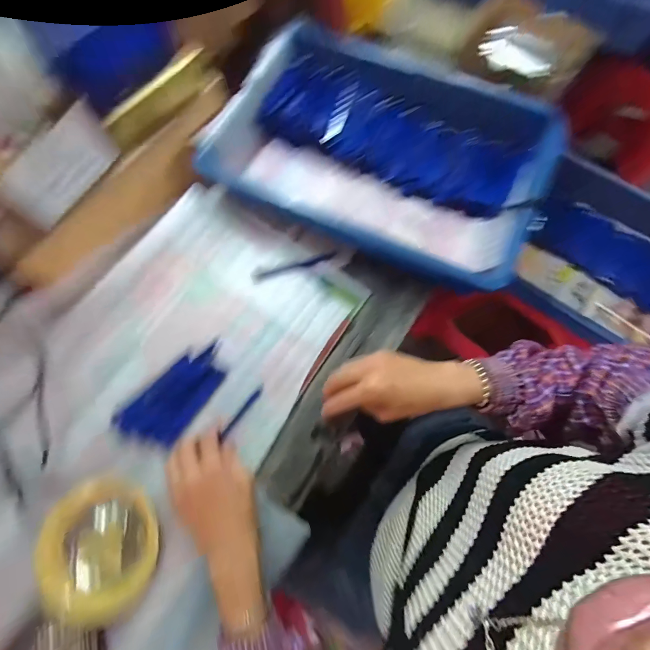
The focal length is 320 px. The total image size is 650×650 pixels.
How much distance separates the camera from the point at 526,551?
0.740 ft

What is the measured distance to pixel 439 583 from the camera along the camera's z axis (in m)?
0.280

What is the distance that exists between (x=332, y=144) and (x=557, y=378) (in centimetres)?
43.4

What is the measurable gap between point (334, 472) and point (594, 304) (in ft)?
1.827

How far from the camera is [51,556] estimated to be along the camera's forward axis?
357 mm

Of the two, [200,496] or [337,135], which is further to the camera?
[337,135]

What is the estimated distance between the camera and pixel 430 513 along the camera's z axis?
0.356 m

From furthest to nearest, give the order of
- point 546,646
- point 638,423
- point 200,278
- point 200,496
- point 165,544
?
point 200,278 → point 165,544 → point 200,496 → point 638,423 → point 546,646

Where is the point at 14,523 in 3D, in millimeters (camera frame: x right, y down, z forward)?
(-369, 235, 384)

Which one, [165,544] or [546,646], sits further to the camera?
[165,544]

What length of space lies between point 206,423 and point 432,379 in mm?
263

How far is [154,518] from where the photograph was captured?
1.225 feet

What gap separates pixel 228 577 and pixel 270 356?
23.8 cm

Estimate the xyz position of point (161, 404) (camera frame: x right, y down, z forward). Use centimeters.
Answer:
(-21.2, 10.3, 41.9)

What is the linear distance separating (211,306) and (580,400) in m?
0.442

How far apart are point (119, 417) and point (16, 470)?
0.132 meters

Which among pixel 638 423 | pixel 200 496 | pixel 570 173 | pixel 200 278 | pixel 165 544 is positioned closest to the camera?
pixel 638 423

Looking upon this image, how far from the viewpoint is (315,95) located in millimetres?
493

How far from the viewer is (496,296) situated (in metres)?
0.728

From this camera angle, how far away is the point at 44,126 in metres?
0.330

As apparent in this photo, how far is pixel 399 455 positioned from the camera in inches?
19.86

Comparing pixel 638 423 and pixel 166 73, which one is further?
pixel 166 73

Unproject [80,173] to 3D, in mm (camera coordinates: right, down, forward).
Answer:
(-283, -175, 374)
